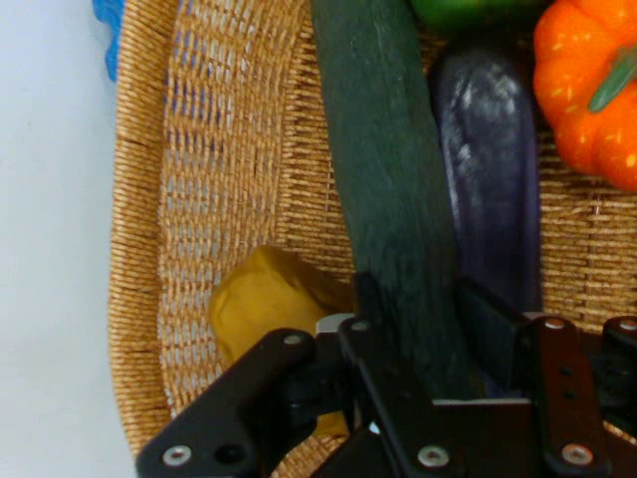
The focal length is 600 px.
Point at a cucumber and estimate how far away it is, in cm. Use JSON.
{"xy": [388, 159], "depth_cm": 19.9}
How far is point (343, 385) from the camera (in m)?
0.142
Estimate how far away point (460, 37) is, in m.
0.227
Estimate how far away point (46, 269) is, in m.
0.410
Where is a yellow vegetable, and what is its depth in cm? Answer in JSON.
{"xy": [275, 291], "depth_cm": 25.7}
